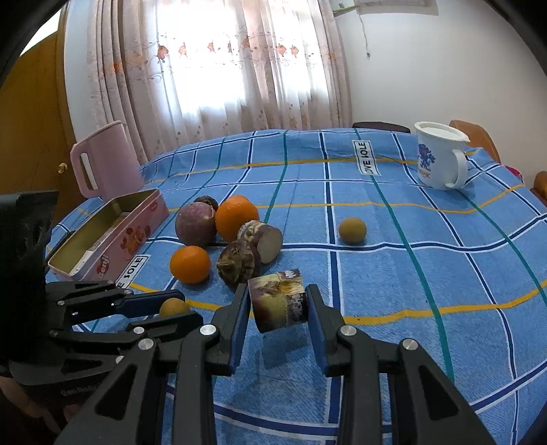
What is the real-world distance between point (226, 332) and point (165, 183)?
48.1cm

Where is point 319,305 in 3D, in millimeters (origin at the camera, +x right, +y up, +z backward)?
(21, -33, -96)

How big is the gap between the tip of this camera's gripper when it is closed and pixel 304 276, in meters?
0.049

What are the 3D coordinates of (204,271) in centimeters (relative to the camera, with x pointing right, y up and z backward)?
(-6.3, -3.1, -17.7)

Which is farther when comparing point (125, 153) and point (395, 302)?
point (125, 153)

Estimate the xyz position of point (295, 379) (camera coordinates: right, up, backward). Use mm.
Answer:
(12, -86, -104)

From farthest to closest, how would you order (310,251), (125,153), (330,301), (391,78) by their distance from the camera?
1. (391,78)
2. (125,153)
3. (310,251)
4. (330,301)

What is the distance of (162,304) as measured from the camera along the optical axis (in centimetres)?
13.6

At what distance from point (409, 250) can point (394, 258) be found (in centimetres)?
2.2

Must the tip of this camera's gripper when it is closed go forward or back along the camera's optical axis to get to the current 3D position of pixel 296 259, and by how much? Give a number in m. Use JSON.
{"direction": "forward", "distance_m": 0.060}

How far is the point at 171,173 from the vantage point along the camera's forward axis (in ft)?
1.570

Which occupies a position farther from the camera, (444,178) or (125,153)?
(125,153)

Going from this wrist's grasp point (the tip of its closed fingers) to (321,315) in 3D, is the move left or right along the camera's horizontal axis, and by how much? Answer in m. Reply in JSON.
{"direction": "right", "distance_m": 0.019}

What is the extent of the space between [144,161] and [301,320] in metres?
1.189

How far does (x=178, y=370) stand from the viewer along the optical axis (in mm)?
54

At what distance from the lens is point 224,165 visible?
43.4 centimetres

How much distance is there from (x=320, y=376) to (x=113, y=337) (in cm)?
12.2

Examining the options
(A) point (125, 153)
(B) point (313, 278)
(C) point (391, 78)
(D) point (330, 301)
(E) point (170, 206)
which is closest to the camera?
(D) point (330, 301)

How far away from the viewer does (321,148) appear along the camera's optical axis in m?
0.374

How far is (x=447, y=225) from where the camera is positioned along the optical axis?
19.0 cm

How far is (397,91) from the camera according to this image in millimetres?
1582

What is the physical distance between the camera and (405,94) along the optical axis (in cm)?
154.2

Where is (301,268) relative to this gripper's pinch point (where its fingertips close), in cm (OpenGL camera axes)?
(2.1, 0.8, -5.1)

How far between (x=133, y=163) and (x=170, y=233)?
0.378m

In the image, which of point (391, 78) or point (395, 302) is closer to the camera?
point (395, 302)

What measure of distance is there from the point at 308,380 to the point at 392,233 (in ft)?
0.532

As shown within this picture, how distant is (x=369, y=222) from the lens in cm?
21.4
